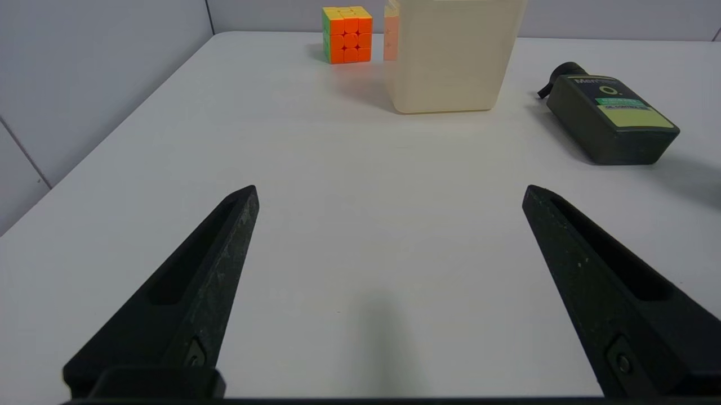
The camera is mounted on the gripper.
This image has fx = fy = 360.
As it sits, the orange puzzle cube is 58 mm tall.
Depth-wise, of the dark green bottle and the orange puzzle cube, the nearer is the dark green bottle.
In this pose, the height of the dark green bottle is 43 mm.
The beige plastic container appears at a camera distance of 332 mm.
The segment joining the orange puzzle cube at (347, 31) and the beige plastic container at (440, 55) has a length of 172 mm.
